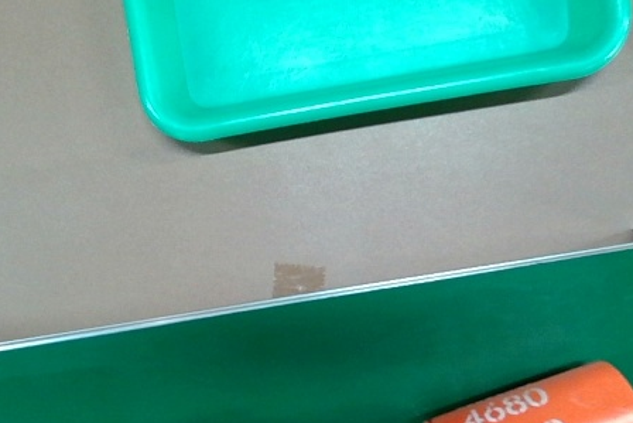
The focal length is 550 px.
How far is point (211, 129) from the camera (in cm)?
28.6
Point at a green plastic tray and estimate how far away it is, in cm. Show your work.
Position in the image: (249, 43)
Endpoints: (132, 42), (622, 42)
Size in the image = 622 - 132 = 490 px
Real size ≈ 25.0 cm
Distance from the camera = focal length · real size / size in the image = 550 · 25.0 / 490 = 28.1 cm
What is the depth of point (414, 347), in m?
0.25
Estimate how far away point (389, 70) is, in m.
0.30
